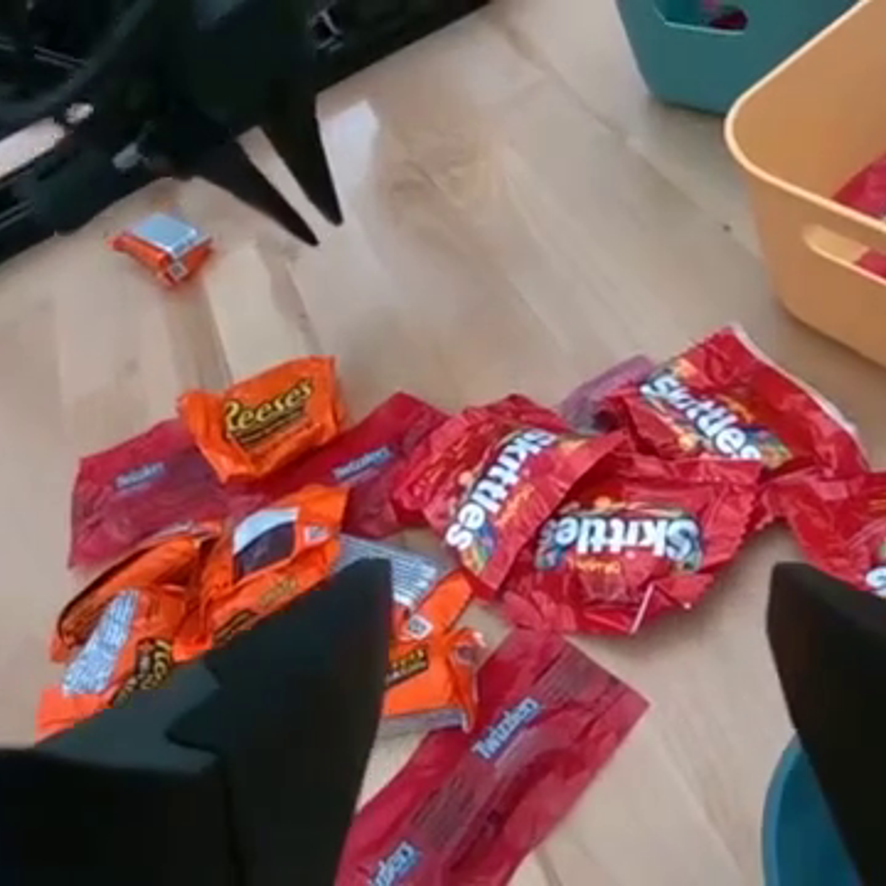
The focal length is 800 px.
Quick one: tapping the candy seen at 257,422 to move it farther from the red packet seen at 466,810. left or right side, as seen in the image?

right

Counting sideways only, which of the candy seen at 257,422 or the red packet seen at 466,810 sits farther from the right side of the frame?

the candy

